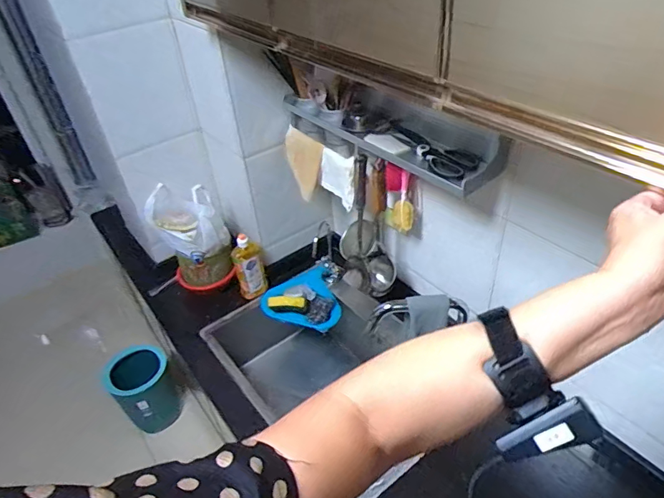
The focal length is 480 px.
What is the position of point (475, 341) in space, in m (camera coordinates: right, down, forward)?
(0.104, 0.067, 0.344)

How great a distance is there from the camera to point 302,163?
1.160 meters

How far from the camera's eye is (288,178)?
1318 millimetres

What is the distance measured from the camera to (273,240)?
4.664 feet

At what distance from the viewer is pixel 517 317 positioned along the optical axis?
0.342 metres

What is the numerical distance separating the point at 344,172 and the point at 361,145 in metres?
0.077

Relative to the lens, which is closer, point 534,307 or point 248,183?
point 534,307

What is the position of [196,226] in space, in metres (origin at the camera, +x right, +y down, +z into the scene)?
(-0.357, -0.060, 1.254)

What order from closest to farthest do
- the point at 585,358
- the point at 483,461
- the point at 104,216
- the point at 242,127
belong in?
1. the point at 585,358
2. the point at 483,461
3. the point at 242,127
4. the point at 104,216

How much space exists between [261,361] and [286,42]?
994 mm

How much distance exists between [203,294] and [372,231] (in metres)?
0.571

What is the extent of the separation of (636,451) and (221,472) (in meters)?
0.940

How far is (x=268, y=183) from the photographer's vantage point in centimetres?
129.6

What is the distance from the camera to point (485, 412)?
339 mm

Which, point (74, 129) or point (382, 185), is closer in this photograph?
point (382, 185)

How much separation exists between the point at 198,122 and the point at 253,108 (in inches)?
9.91

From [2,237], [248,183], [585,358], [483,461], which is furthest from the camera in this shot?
[2,237]

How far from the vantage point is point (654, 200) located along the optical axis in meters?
0.369

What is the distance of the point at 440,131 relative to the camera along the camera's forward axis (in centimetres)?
91.6

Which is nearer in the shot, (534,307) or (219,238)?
(534,307)

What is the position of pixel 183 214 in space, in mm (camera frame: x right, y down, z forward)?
(-400, -91, 1277)

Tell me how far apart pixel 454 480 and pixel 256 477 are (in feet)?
2.772

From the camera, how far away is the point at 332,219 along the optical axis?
1433mm
